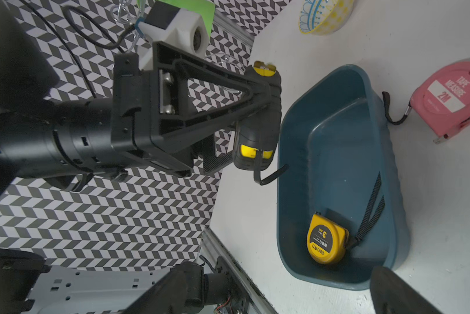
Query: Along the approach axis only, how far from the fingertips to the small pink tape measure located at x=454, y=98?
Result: 125 millimetres
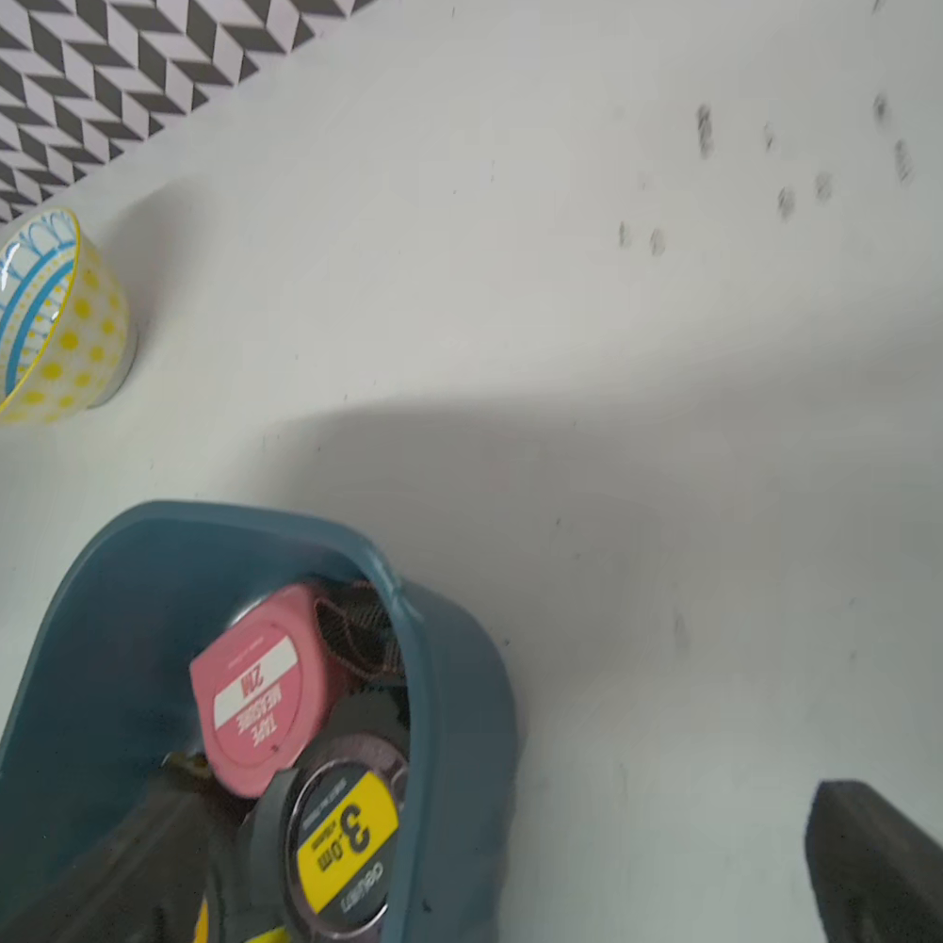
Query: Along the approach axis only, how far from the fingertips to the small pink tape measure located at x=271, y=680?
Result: 88 millimetres
